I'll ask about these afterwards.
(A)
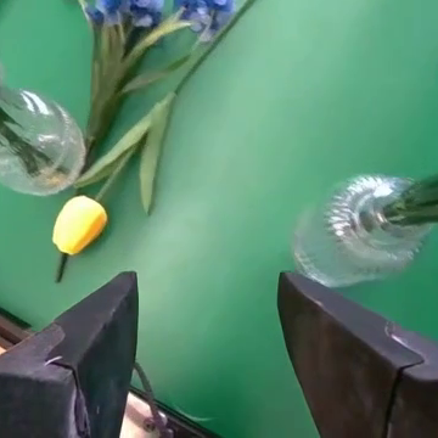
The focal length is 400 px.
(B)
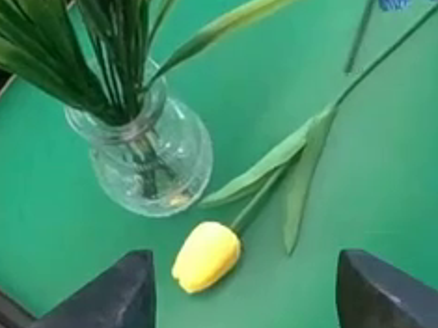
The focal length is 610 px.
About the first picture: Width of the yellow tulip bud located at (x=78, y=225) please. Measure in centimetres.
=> ~4.4 cm
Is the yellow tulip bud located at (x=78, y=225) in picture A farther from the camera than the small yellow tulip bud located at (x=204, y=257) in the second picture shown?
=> No
